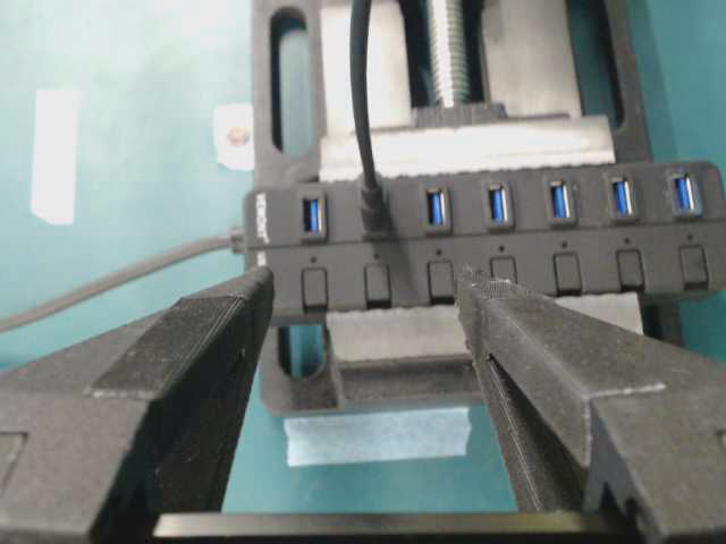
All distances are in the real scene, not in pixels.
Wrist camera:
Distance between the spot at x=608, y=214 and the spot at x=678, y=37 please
approx 130 mm

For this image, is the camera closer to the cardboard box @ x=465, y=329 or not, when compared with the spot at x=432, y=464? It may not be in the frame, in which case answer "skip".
skip

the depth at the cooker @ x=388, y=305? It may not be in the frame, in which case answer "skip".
skip

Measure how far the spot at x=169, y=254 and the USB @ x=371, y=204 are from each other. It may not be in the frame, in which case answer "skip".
Close to 80 mm.

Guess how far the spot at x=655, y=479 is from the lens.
It's about 65 mm away.

